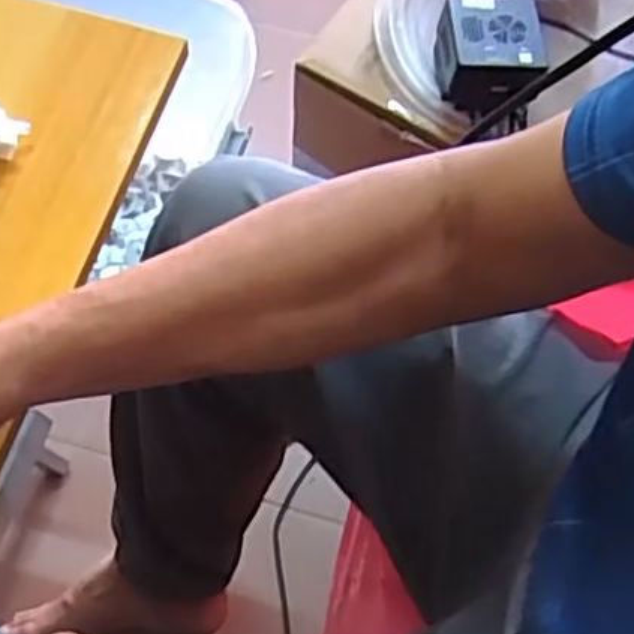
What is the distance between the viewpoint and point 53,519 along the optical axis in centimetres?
92.6

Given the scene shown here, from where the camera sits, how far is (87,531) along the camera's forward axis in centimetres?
92.2

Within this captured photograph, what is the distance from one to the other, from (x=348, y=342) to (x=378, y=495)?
15.6cm

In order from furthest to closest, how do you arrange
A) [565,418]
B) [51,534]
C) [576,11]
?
[51,534]
[576,11]
[565,418]

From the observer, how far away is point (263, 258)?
0.425 m

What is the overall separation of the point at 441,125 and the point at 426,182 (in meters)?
0.360

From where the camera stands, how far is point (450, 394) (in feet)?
1.772

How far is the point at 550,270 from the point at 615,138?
2.99 inches

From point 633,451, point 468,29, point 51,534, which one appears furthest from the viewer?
point 51,534

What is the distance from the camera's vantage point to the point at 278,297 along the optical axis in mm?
428

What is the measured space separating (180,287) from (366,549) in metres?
0.327

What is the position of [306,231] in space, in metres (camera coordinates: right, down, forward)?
(-0.005, -0.038, 0.425)

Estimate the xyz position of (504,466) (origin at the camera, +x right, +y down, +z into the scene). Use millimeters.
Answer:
(108, 87, 539)

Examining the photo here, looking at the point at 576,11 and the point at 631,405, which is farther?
the point at 576,11

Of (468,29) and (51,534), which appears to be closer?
(468,29)

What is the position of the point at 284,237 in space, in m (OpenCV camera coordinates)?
(-0.015, -0.036, 0.425)

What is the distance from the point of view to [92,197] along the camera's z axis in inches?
21.23

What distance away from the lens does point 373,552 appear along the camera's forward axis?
2.191ft

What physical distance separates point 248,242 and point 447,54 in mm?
393

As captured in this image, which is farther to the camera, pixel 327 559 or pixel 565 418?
pixel 327 559

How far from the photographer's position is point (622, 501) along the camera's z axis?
40.6 centimetres

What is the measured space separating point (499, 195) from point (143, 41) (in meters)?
0.282

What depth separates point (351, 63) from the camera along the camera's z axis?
2.578 feet
